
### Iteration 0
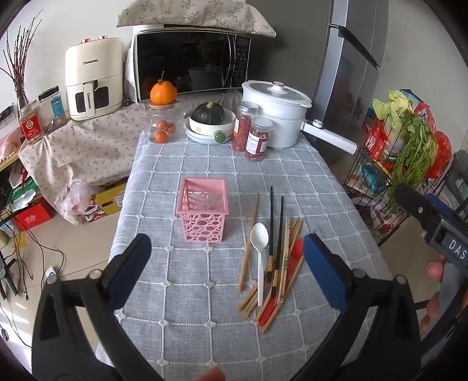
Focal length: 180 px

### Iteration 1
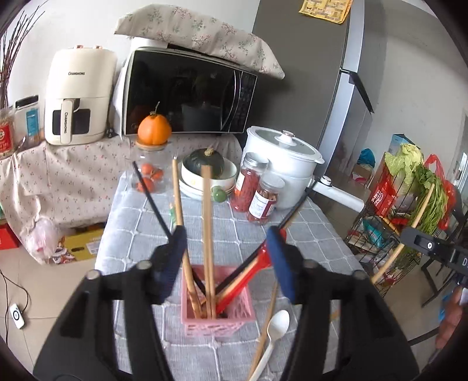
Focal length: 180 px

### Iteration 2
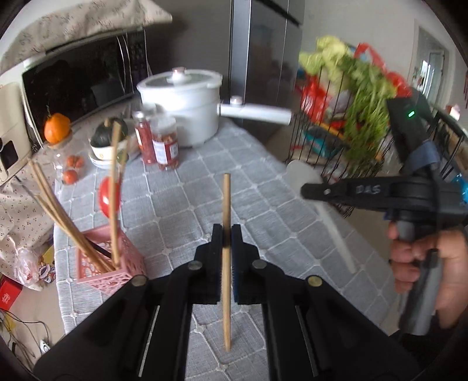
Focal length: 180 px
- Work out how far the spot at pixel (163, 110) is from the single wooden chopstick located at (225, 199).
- 34.0cm.
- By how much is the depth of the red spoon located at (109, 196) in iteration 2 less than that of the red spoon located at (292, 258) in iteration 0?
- 15.2cm.
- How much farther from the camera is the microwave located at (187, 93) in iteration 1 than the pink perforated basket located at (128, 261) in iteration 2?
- 29.4cm.
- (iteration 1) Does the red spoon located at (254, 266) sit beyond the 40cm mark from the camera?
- No.
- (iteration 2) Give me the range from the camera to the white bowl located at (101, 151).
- 36.0cm.
